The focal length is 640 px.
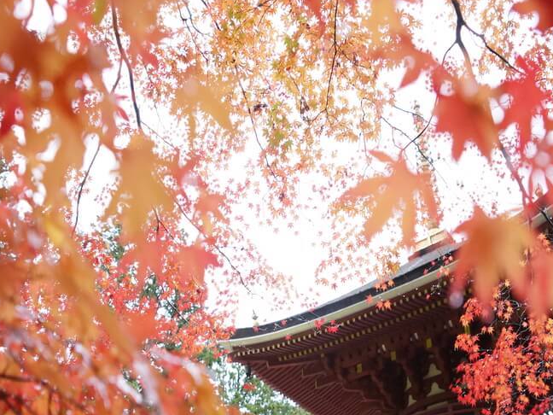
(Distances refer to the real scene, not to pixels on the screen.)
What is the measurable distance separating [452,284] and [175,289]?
36.6 feet

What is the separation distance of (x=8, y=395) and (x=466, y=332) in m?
6.16

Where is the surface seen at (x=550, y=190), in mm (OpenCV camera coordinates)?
(824, -48, 1911)

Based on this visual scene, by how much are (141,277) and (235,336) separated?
600cm

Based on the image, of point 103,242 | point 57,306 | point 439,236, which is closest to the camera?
point 57,306

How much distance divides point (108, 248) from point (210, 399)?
16951 mm

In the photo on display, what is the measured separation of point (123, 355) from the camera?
1.62 metres

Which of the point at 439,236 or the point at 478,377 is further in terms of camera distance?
the point at 439,236

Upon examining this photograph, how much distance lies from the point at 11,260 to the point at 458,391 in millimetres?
6259

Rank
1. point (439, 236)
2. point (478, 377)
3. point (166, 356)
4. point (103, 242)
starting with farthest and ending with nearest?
point (103, 242), point (439, 236), point (478, 377), point (166, 356)

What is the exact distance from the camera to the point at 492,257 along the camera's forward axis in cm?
138

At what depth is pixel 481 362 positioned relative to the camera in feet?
22.4

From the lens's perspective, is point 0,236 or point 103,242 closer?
point 0,236

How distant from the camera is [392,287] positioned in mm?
7191

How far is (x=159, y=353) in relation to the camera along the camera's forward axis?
1685mm

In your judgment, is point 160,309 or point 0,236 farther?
point 160,309

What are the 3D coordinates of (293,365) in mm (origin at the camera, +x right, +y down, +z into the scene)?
(237, 2123, 8404)

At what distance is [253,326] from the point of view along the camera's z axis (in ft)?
27.0

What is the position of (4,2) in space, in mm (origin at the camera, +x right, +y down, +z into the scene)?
(-671, -501, 1619)

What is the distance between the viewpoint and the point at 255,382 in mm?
20245

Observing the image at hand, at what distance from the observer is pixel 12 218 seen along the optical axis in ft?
5.67

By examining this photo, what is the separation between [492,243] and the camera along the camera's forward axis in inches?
54.1

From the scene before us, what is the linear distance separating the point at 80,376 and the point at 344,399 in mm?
8120
